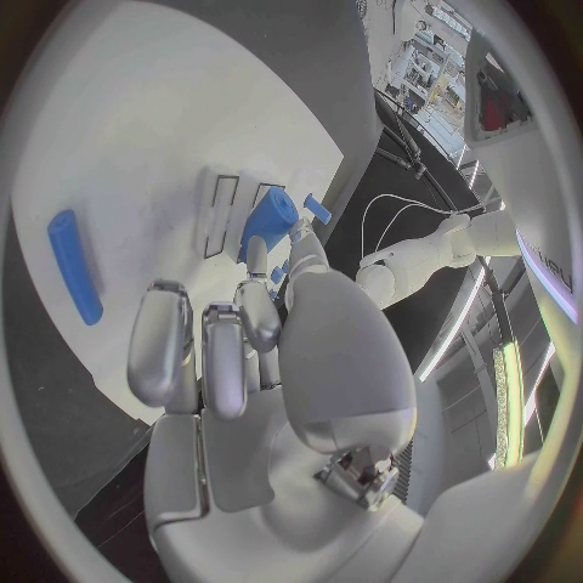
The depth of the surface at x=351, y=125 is 0.22 m.
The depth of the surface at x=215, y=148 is 0.08 m.
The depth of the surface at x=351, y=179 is 0.43 m.
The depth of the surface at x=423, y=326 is 0.81 m.
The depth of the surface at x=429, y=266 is 0.30 m.
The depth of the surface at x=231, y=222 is 0.12 m.
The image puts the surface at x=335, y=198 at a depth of 0.41 m.
